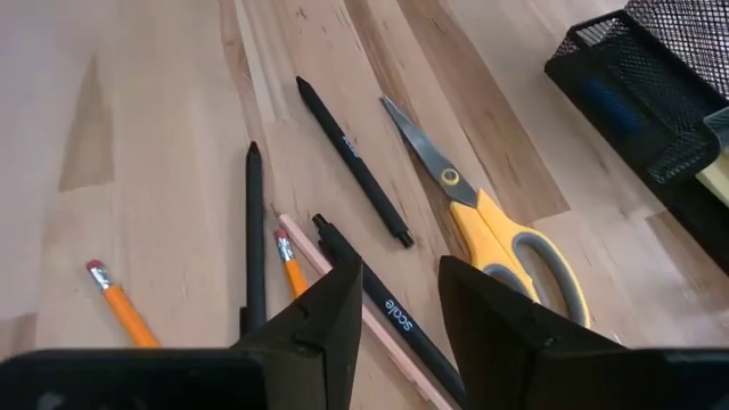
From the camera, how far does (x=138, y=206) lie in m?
0.21

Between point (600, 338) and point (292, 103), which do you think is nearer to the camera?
point (600, 338)

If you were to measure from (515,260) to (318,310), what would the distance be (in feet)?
0.52

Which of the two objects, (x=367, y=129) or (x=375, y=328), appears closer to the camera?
(x=375, y=328)

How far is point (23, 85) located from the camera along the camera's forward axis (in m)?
0.24

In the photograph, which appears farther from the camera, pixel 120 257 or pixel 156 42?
pixel 156 42

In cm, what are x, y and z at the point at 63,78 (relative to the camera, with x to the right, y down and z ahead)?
(-20.2, -8.5, 24.1)

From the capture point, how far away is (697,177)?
0.24 meters

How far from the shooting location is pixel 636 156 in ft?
0.80

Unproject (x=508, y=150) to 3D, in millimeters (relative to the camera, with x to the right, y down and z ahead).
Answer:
(93, -38, 249)

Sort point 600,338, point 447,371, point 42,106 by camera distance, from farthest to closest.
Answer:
1. point 42,106
2. point 447,371
3. point 600,338

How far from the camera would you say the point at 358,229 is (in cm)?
21.5

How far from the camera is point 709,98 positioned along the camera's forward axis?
24.6 centimetres

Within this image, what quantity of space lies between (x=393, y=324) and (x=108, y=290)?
14.5cm

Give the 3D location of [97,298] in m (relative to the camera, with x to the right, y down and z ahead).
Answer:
(-0.139, 0.047, 0.187)

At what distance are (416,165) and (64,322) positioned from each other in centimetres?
20.7

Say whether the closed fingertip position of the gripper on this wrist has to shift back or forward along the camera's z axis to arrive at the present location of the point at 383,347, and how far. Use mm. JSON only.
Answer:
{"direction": "forward", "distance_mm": 76}

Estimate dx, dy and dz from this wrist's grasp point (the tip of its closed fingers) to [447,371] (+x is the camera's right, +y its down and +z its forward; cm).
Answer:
(2.7, 6.2, 7.1)

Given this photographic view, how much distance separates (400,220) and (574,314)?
0.11 metres

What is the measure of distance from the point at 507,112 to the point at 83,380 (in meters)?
0.27

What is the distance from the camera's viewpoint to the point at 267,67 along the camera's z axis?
256mm

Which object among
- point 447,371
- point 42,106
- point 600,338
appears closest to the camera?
point 600,338

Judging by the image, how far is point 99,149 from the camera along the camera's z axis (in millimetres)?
222

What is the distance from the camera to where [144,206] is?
8.25 inches

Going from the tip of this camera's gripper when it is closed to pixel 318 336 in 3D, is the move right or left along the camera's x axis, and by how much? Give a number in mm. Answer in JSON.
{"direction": "left", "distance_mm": 19}

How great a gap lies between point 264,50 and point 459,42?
0.15m

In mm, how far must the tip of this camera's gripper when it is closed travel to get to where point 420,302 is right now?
98
